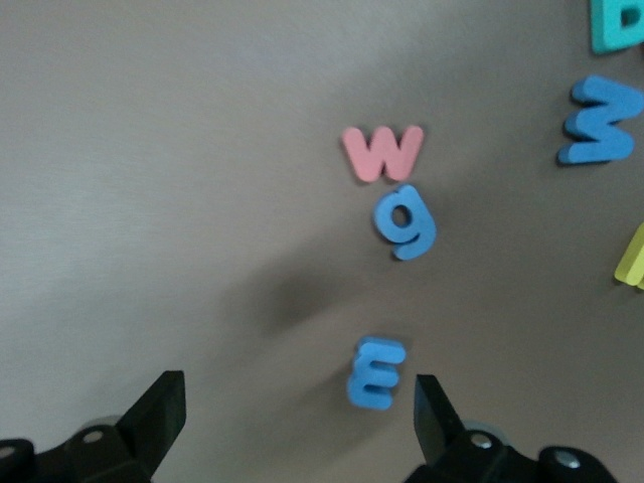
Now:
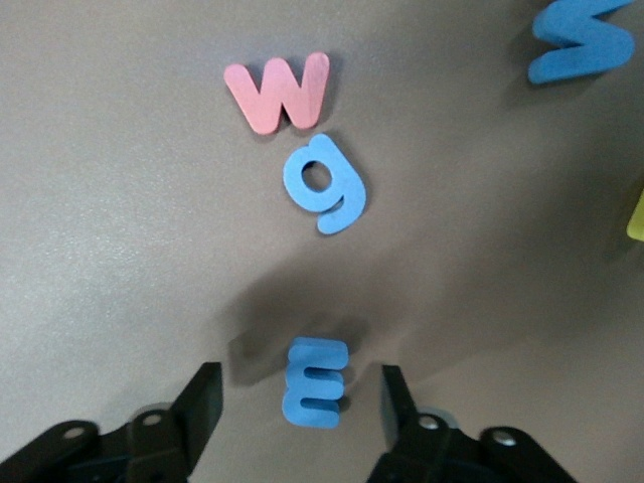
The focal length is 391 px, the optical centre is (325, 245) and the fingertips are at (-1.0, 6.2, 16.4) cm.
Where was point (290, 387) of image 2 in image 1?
[358, 375]
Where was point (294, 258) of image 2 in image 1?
[372, 275]
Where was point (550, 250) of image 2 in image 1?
[559, 284]
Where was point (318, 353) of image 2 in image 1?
[382, 350]
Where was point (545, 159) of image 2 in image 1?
[563, 218]
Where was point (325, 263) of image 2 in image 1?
[395, 281]
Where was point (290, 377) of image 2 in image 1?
[358, 367]
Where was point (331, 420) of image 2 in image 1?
[385, 402]
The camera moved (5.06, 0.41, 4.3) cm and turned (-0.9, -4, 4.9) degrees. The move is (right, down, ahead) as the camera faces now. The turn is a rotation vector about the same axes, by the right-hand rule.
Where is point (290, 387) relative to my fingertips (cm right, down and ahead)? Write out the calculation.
Same point in image 1: (358, 375)
Lens distortion: small
With the camera's turn undone = (358, 375) rotated by (0.9, 4, -4.9) degrees = (396, 365)
Shift in x = 396 - 290 = 106 px
Pixels from centre = 396 - 325 = 71 px
Depth = (focal length · move right - pixels from centre · move ahead) / shift = (391 · 5.06 - 71 · 4.3) / 106 = (1978.46 - 305.3) / 106 = 1673.16 / 106 = 15.8 cm
Right of the camera = (x - centre x) · depth / focal length = (290 - 325) · 15.8 / 391 = -1.4 cm
Down from the camera = (y - centre y) · depth / focal length = (387 - 245) · 15.8 / 391 = 5.7 cm
Offset = (right, down, depth) - fingertips = (-1.4, 5.7, 15.8) - (-1.0, 6.2, 16.4) = (-0.4, -0.5, -0.6) cm
Between the fingers? yes
